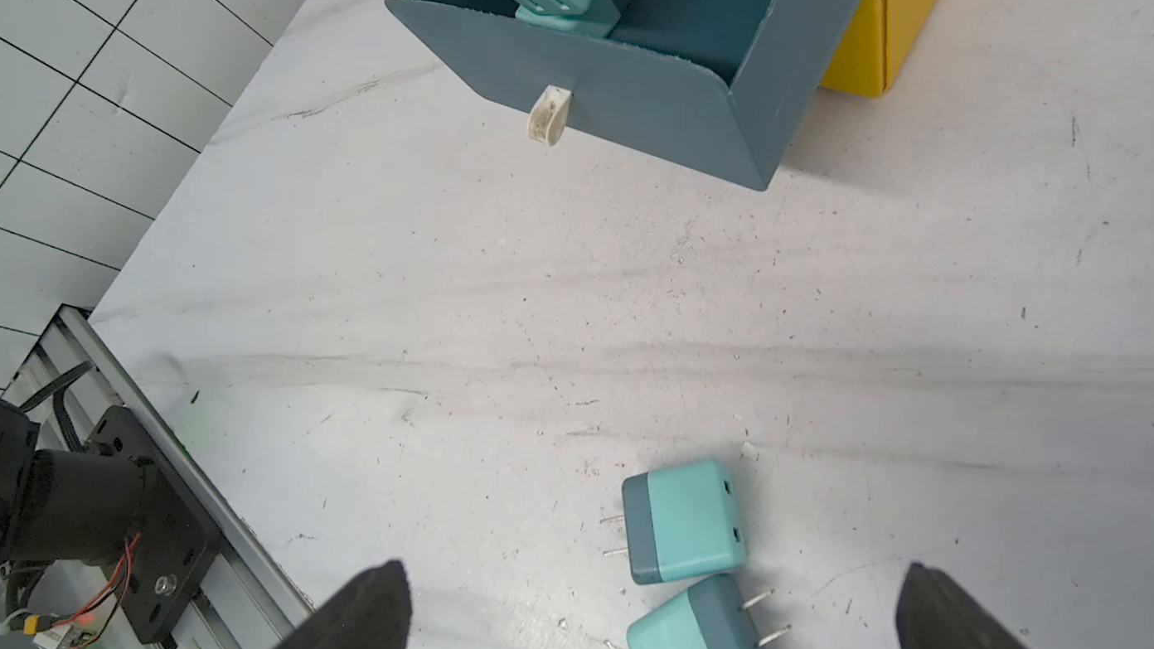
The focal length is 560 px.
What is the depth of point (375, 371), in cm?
36.6
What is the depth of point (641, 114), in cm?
21.4
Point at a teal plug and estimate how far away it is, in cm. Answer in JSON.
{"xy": [681, 507], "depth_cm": 23.3}
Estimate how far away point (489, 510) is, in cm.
29.9
